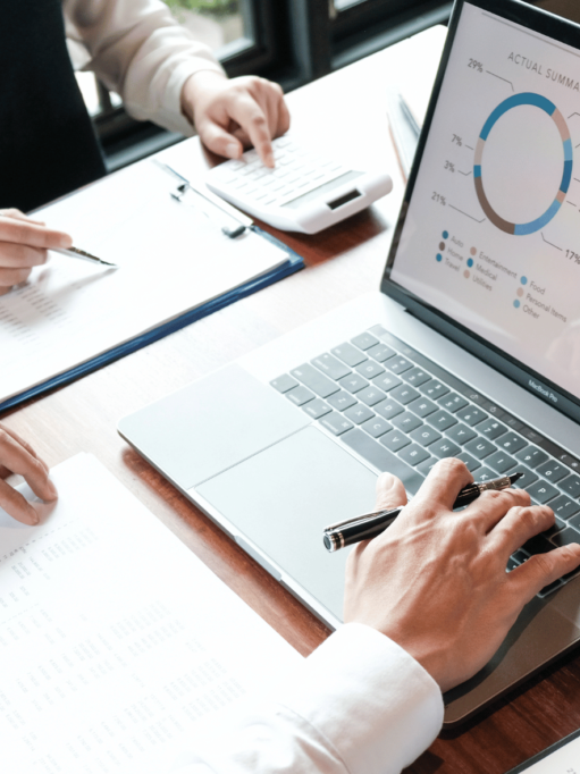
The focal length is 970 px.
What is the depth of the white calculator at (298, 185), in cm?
119.5
